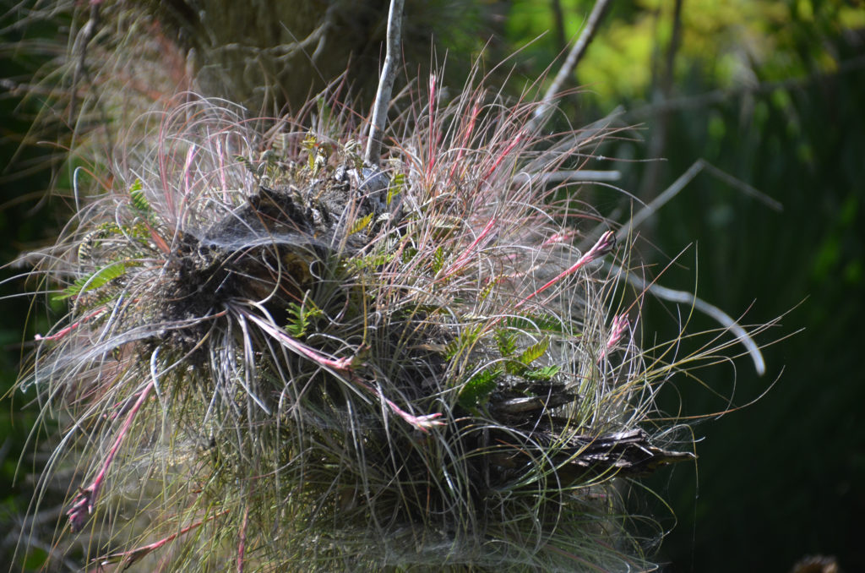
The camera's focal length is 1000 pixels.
### How long is the slender pink stem at (95, 486) physically, in centimetres? A rough figure will do.
13 cm

### Give me a length estimate for the air plant rosette at (352, 348). I need it in centimetres. A rough figure will do.
57 cm

### how far away is the slender pink stem at (95, 486) from the camera in this shot
I need it in centimetres. A rough figure will do.
74 cm

